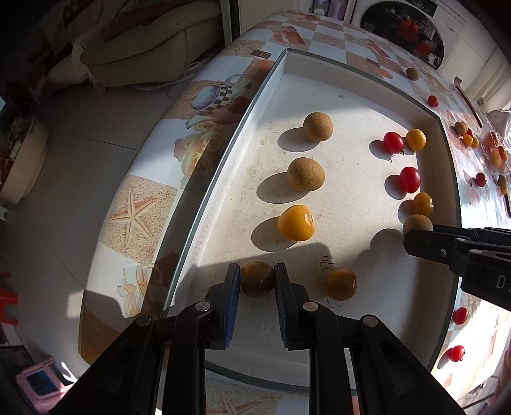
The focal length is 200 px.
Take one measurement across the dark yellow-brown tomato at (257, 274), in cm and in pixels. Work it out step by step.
True size ≈ 2.4 cm
Edge pixels: (257, 260), (257, 298)
Size in pixels = 298 − 260 = 38 px
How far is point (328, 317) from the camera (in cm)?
6.9
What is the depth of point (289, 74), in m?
0.190
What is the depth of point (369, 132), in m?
0.165
